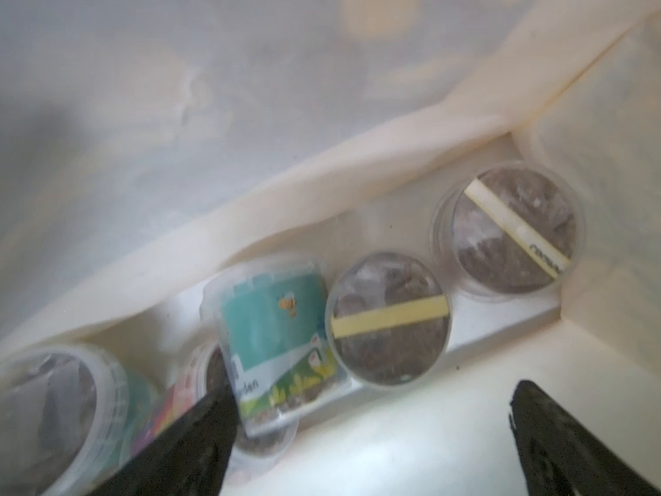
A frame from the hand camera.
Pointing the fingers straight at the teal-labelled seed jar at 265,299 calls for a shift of 5.0 centimeters left and 0.1 centimeters up.
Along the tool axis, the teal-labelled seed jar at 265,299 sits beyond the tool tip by 4.4 centimeters.
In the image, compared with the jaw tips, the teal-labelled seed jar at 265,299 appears higher.
